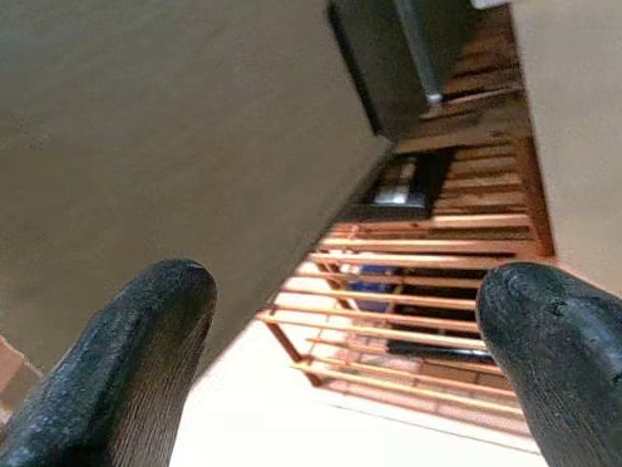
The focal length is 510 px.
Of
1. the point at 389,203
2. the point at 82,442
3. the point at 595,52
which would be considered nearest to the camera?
the point at 82,442

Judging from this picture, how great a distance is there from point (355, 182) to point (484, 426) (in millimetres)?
581

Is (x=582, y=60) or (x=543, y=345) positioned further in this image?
(x=582, y=60)

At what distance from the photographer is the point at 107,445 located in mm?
58

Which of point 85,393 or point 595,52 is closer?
point 85,393

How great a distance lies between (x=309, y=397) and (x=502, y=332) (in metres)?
1.011

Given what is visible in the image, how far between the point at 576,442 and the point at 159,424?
0.061m

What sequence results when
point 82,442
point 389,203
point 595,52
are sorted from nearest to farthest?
point 82,442 → point 595,52 → point 389,203

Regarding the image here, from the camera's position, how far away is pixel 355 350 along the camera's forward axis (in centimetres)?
100.7

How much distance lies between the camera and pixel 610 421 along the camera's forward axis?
0.064 m

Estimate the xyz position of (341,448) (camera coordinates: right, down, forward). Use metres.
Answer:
(0.057, 0.396, 0.924)

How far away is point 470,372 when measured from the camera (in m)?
0.881

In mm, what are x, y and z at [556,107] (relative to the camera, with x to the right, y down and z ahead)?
(169, -87, 351)

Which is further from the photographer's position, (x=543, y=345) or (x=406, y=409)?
(x=406, y=409)

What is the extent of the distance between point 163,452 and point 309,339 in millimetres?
966

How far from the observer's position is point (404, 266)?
31.29 inches

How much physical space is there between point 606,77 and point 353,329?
25.37 inches

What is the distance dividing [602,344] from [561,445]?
21mm

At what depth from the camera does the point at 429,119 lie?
1.675ft

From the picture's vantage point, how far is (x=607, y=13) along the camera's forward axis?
0.964ft

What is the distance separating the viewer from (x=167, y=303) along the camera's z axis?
0.081m

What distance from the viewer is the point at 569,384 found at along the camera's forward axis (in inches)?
2.85

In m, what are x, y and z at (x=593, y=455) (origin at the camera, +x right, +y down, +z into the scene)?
(0.039, 0.030, 0.068)
